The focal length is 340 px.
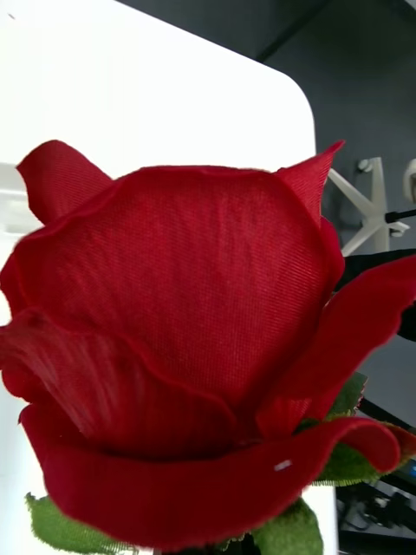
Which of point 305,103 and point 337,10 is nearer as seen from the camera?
point 305,103

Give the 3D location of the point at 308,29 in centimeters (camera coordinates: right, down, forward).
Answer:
(48.2, -114.4, 154.3)

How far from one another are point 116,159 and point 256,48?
4.599 ft

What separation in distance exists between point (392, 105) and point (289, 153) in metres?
1.99

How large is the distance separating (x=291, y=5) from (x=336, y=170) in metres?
0.75

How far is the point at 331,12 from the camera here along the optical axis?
64.68 inches

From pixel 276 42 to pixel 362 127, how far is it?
25.17 inches

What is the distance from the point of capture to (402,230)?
163.2cm

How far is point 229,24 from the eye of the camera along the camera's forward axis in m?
1.29

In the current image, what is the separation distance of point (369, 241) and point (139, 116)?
5.343 feet

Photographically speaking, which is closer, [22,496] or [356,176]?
[22,496]

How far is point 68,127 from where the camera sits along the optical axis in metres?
0.25

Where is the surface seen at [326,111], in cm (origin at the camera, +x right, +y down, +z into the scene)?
(57.2, -78.1, 157.8)

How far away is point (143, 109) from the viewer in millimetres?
284

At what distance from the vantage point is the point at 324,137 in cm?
156.1

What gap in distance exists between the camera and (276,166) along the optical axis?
0.36 metres

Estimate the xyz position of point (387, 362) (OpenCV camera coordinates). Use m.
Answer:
(0.905, 0.414, 1.662)

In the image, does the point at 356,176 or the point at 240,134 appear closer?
the point at 240,134

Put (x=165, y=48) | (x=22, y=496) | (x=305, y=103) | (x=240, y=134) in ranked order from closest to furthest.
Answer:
(x=22, y=496), (x=165, y=48), (x=240, y=134), (x=305, y=103)

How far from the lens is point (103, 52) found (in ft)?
0.88

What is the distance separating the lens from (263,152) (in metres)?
0.36

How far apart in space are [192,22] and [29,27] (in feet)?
3.99

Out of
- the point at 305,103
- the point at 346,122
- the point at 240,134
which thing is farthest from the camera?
the point at 346,122
